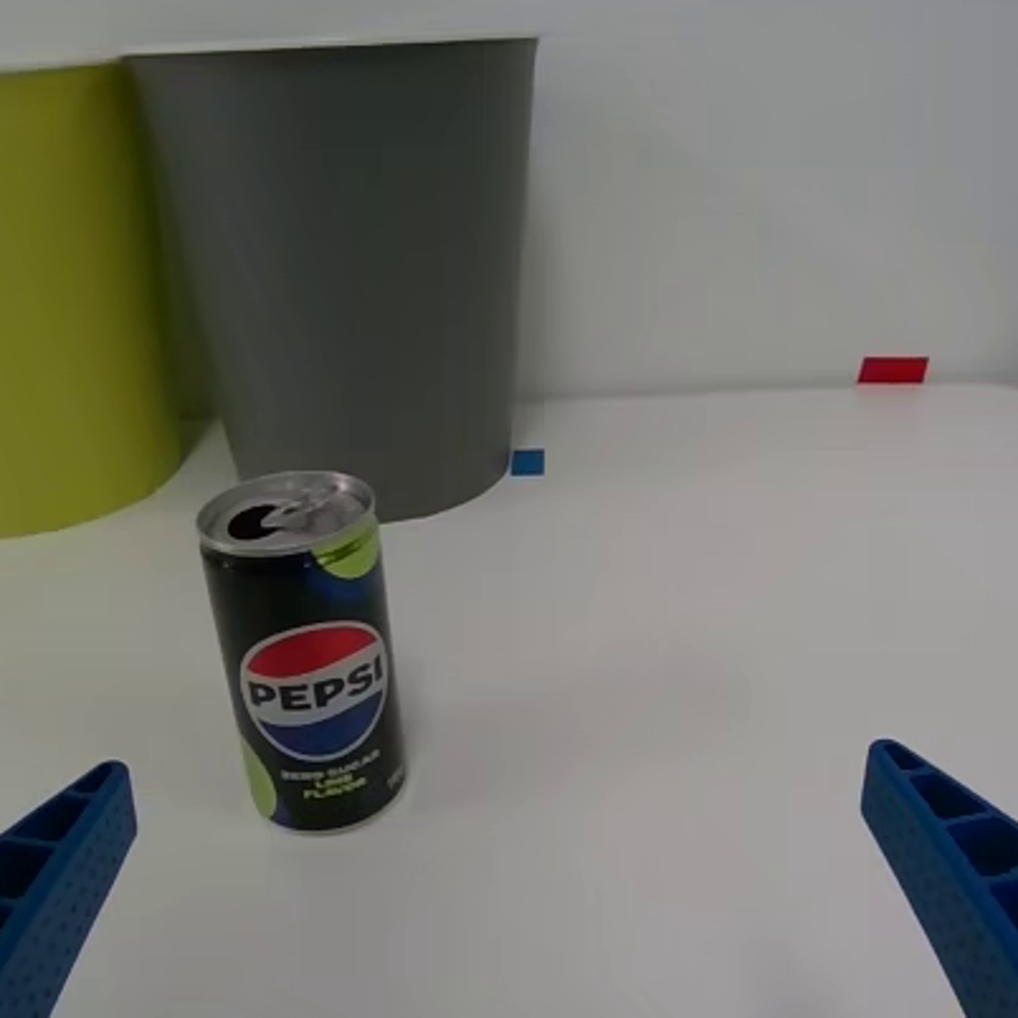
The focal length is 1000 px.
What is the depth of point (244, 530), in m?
0.287
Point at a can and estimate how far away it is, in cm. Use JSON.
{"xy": [305, 649], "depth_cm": 28.3}
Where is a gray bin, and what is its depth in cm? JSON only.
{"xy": [353, 264], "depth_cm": 44.9}
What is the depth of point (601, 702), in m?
0.369
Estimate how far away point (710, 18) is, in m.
0.571
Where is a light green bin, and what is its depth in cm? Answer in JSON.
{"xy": [21, 305], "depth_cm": 47.7}
